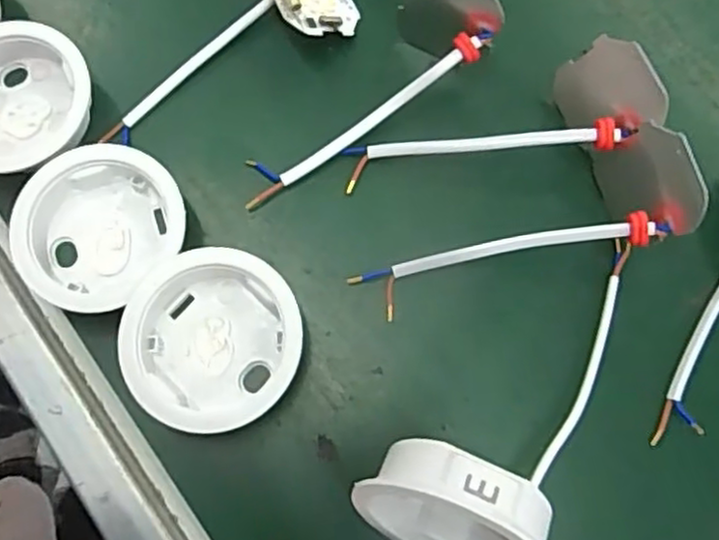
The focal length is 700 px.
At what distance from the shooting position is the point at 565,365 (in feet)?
1.004

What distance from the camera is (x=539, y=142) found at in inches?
12.00

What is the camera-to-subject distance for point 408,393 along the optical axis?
30.0 centimetres

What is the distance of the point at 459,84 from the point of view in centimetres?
33.6

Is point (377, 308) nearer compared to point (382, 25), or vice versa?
point (377, 308)

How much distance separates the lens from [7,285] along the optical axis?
0.990 ft

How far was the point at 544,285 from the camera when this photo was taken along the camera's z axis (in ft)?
1.027

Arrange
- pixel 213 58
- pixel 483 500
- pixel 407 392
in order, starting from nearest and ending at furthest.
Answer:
pixel 483 500 < pixel 407 392 < pixel 213 58

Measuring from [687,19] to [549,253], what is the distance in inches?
5.57

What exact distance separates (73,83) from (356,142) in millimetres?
134

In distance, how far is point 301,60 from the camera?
33.9cm

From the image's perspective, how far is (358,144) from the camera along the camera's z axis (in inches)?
12.54

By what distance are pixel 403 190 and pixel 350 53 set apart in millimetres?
77

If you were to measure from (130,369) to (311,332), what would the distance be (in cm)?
7.6

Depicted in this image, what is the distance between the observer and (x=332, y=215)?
12.48 inches

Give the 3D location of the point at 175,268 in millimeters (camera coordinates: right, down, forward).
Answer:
(-76, -1, 289)

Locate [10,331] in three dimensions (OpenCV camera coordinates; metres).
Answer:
(-0.149, 0.026, 0.295)

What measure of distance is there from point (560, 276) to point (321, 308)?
10.6 cm

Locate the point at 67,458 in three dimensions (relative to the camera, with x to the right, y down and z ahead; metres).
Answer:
(-0.118, 0.076, 0.284)

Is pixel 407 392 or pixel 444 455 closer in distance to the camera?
pixel 444 455

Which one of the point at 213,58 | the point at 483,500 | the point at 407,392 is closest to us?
the point at 483,500

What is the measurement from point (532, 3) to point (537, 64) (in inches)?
1.32

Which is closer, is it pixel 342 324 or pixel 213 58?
pixel 342 324
